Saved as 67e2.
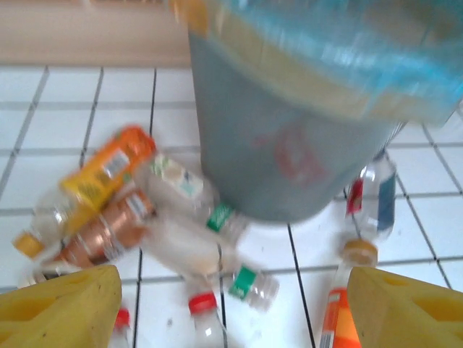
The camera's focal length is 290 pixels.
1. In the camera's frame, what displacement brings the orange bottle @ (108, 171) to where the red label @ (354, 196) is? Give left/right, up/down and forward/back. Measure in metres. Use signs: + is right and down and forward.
[0.325, 0.033, 0.027]
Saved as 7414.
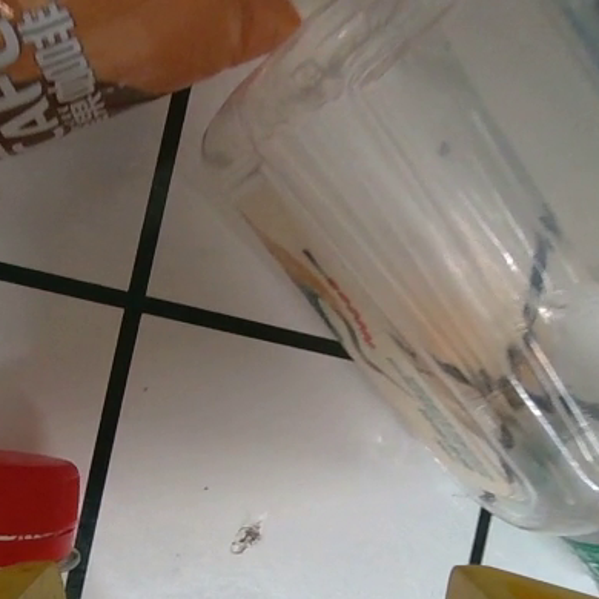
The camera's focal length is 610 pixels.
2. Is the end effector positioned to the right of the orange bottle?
yep
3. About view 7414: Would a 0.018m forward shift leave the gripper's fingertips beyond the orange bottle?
nope
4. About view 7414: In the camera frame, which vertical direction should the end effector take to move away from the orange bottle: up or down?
down
